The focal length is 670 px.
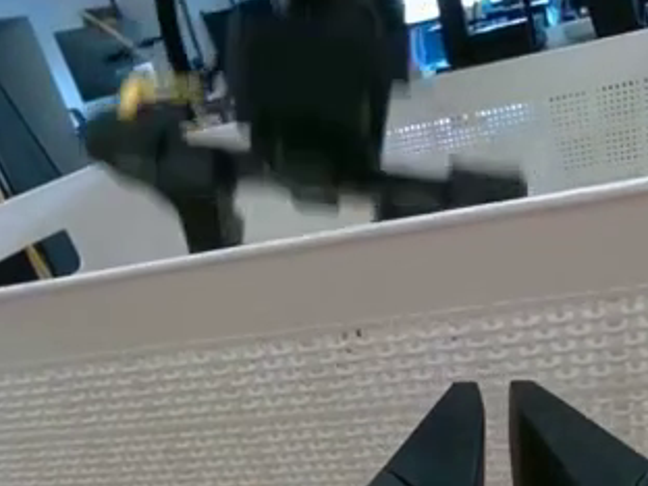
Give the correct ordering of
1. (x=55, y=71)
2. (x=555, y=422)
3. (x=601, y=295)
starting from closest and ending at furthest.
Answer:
1. (x=555, y=422)
2. (x=601, y=295)
3. (x=55, y=71)

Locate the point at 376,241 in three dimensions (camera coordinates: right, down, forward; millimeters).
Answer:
(12, 0, 145)

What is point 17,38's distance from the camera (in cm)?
399.4

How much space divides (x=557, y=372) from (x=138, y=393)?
11.1 cm

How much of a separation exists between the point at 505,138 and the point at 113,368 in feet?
0.936

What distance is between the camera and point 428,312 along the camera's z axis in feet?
0.489

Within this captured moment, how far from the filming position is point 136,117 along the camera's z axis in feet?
0.925

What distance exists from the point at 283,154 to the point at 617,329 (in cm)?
16.1

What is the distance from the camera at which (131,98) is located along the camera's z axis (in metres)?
0.286

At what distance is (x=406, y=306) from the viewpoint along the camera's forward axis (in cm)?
15.0

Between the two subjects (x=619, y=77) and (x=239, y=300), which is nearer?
(x=239, y=300)

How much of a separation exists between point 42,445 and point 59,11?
4.454m

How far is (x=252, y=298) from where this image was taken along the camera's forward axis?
0.162 m

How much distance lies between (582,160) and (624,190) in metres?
0.278

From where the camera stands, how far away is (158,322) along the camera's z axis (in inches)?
6.84

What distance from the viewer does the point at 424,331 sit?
5.96 inches

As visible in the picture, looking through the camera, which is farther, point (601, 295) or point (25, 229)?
point (25, 229)

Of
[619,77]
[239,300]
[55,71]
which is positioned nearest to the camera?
[239,300]

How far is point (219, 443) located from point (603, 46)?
0.301m

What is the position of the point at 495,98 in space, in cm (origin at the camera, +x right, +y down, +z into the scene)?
(10.2, -8.6, 39.6)

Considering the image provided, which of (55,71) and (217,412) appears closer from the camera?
(217,412)

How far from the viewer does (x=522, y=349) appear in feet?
0.479

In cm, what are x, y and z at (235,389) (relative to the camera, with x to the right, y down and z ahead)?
(-2.2, 3.8, 17.7)
